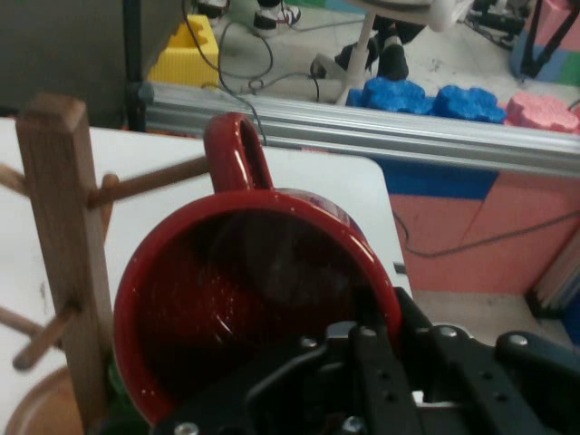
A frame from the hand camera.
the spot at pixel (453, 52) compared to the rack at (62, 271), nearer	rack at (62, 271)
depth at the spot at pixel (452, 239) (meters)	1.246
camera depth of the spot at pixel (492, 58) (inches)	99.1
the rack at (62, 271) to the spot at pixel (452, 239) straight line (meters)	1.087
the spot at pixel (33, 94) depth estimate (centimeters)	78.6
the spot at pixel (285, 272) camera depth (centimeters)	22.1
